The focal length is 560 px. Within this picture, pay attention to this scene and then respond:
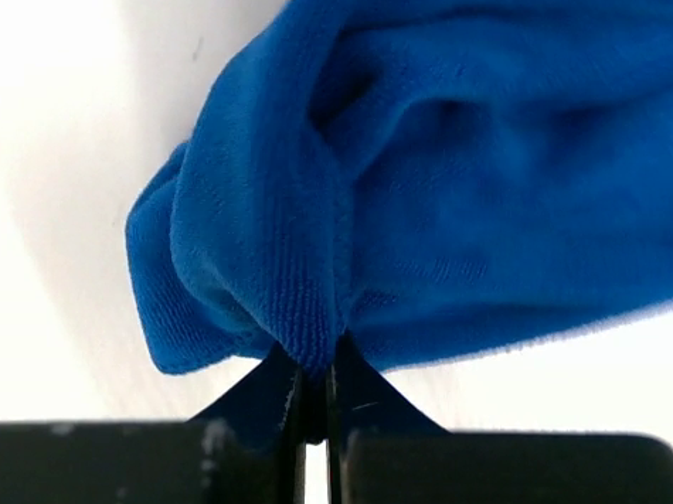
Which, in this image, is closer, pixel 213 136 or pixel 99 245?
pixel 213 136

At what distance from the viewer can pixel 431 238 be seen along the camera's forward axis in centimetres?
16.1

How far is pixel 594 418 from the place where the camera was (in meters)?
0.201

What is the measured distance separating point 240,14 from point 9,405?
0.543ft

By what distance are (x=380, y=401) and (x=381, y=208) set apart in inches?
3.15

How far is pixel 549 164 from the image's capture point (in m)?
0.165

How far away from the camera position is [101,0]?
0.181 meters

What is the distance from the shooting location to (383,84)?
148 mm

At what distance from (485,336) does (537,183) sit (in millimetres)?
49

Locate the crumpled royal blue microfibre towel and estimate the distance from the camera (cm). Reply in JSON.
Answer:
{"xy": [503, 129], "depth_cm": 16.0}

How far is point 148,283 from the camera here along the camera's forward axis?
0.158 metres

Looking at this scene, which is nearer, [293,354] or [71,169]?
[293,354]

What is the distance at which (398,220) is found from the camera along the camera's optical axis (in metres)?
0.160

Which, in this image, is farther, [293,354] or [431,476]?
[293,354]

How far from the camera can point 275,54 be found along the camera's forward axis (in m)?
0.132

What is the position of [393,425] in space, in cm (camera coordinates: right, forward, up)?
(0.8, 7.9, -2.5)

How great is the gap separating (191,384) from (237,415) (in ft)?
0.412

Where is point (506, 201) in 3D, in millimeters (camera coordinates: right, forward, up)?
(49, 165, 15)
